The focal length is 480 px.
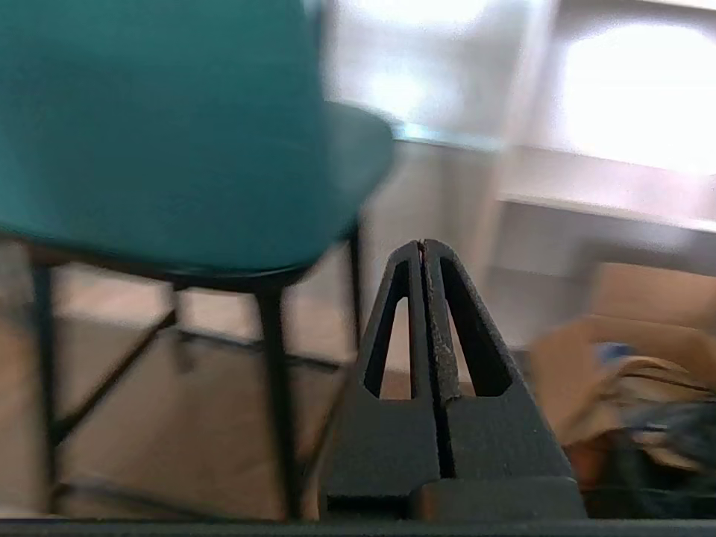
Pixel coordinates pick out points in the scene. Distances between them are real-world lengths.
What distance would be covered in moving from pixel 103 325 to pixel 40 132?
36.16 inches

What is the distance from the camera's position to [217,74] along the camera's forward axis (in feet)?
0.941

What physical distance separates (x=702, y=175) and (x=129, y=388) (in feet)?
4.207

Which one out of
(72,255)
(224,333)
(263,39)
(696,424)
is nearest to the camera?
(263,39)

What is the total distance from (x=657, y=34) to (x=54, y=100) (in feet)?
3.463

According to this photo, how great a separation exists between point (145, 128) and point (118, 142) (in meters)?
0.025

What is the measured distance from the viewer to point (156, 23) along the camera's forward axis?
26.5 centimetres

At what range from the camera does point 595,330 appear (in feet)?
3.014

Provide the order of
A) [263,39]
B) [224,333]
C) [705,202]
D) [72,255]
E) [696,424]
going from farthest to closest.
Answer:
[224,333] → [705,202] → [696,424] → [72,255] → [263,39]

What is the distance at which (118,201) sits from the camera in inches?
14.06

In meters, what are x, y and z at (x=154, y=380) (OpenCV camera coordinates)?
(-0.420, 0.233, 1.008)

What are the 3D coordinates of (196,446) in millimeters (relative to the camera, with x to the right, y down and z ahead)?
(-293, 325, 882)

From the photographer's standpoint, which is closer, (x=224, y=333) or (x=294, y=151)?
(x=294, y=151)

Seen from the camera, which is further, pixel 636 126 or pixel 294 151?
pixel 636 126

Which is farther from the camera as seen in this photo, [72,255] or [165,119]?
[72,255]

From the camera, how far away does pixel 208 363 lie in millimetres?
1059

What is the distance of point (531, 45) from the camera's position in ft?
2.254

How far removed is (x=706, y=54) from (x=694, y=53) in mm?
23

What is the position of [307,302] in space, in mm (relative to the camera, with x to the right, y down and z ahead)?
(-132, 90, 1275)

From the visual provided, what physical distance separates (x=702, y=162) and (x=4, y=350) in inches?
62.01

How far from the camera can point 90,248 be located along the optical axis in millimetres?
401

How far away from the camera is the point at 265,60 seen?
11.35 inches

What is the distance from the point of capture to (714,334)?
0.930m
